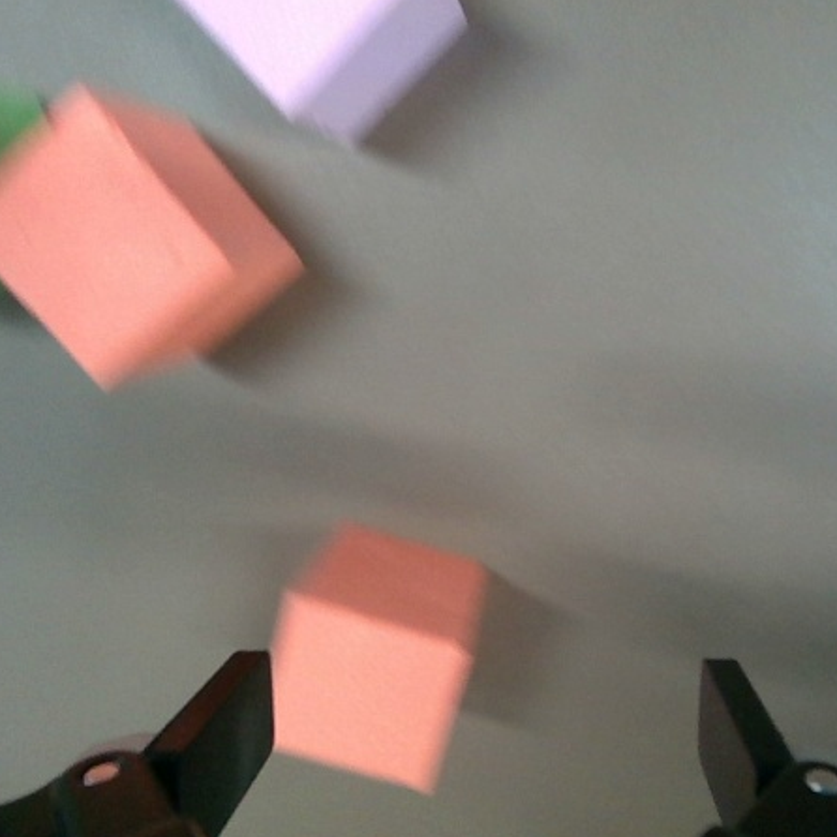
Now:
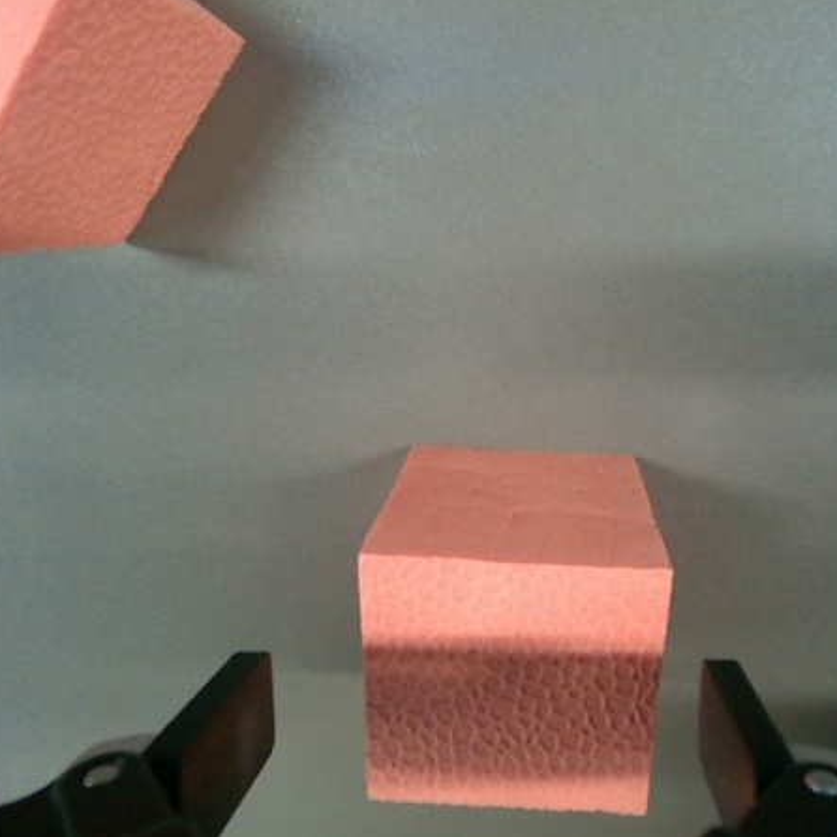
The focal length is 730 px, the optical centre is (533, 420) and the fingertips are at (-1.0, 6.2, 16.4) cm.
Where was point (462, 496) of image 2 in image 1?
[367, 570]
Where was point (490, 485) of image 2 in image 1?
[387, 566]
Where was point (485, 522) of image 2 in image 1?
[373, 592]
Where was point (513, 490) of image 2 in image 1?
[398, 573]
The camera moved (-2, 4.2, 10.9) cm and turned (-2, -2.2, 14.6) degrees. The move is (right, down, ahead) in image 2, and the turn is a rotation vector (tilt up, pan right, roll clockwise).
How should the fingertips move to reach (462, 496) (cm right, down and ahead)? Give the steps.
Match in image 1: (367, 570)
Lens distortion: small
Corrected for the turn = (367, 570) rotated by (2, 2.2, -14.6) degrees = (436, 576)
Parallax in y = 576 − 496 = 80 px
Pixels from centre = 576 − 420 = 156 px
Depth = (focal length × move down − pixels from centre × move ahead) ÷ parallax = (730 × 4.2 − 156 × 10.9) ÷ 80 = (3066 − 1700.4) ÷ 80 = 1365.6 ÷ 80 = 17.1 cm
Right of the camera = (x − centre x) × depth ÷ focal length = (462 − 533) × 17.1 ÷ 730 = -1.7 cm
Down from the camera = (y − centre y) × depth ÷ focal length = (496 − 420) × 17.1 ÷ 730 = 1.8 cm
From the fingertips = (right, down, depth) − fingertips = (-1.7, 1.8, 17.1) − (-1.0, 6.2, 16.4) = (-0.7, -4.4, 0.7) cm
Between the fingers? no
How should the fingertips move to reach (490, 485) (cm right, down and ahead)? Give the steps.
Match in image 1: (387, 566)
Lens distortion: small
Corrected for the turn = (387, 566) rotated by (2, 2.2, -14.6) degrees = (454, 567)
Parallax in y = 567 − 485 = 82 px
Pixels from centre = 567 − 420 = 147 px
Depth = (focal length × move down − pixels from centre × move ahead) ÷ parallax = (730 × 4.2 − 147 × 10.9) ÷ 82 = (3066 − 1602.3) ÷ 82 = 1463.7 ÷ 82 = 17.9 cm
Right of the camera = (x − centre x) × depth ÷ focal length = (490 − 533) × 17.9 ÷ 730 = -1.1 cm
Down from the camera = (y − centre y) × depth ÷ focal length = (485 − 420) × 17.9 ÷ 730 = 1.6 cm
From the fingertips = (right, down, depth) − fingertips = (-1.1, 1.6, 17.9) − (-1.0, 6.2, 16.4) = (-0.1, -4.6, 1.5) cm
Between the fingers? no
